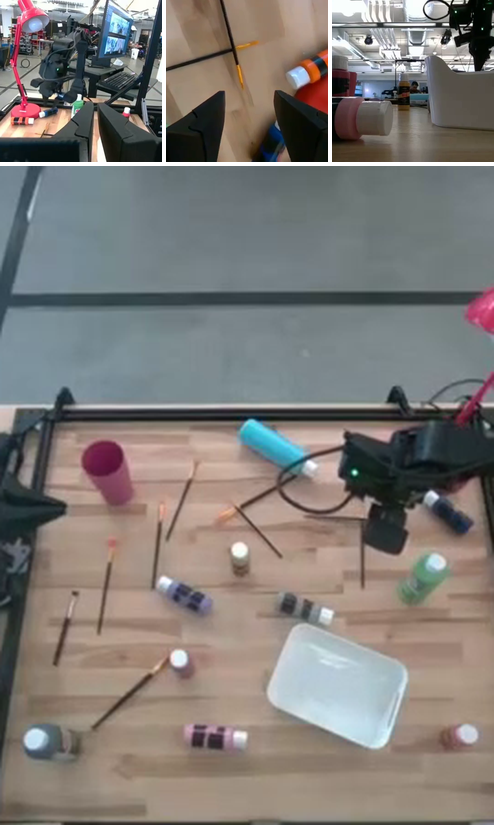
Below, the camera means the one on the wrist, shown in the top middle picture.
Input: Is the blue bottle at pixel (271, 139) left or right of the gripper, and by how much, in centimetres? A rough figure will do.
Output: right by 4
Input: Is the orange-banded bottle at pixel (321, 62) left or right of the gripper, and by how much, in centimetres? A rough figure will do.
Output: right by 10
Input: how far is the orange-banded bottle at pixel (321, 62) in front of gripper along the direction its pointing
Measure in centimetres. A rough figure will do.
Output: 11
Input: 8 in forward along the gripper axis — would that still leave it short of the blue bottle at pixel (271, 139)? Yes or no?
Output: no
